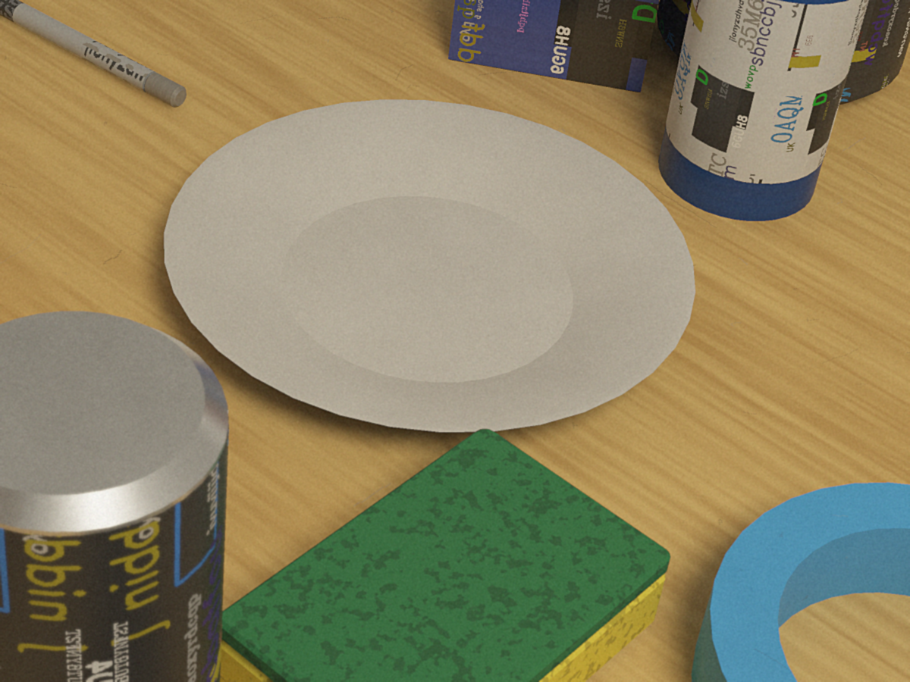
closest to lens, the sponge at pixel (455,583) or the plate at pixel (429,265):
sponge
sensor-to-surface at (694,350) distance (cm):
55
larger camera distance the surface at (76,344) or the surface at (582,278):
surface at (582,278)
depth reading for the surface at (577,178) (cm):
58
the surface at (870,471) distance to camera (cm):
52
